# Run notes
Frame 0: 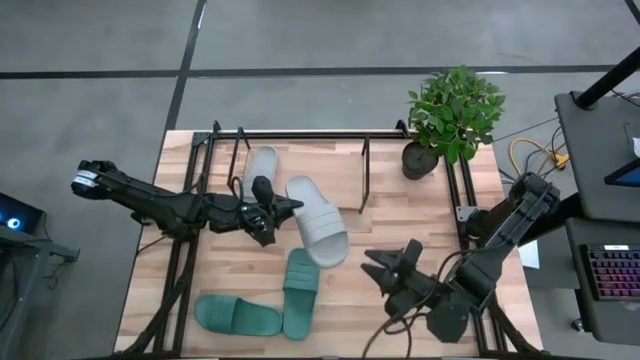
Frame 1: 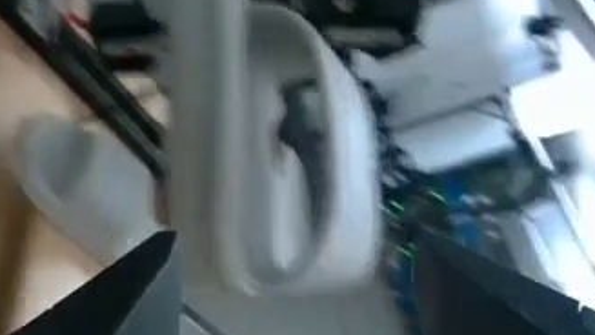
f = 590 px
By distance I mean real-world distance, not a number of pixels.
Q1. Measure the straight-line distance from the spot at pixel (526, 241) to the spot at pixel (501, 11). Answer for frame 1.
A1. approx. 1.99 meters

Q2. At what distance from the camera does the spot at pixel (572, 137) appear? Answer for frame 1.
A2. approx. 5.00 meters

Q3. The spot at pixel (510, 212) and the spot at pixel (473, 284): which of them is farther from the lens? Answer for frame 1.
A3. the spot at pixel (510, 212)

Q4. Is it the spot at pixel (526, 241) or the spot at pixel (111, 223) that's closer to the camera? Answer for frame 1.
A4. the spot at pixel (111, 223)

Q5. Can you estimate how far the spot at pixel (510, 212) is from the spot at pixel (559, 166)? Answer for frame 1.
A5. approx. 0.54 meters

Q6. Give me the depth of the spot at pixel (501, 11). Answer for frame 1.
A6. approx. 5.29 meters

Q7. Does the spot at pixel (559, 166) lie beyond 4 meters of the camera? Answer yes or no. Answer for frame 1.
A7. yes

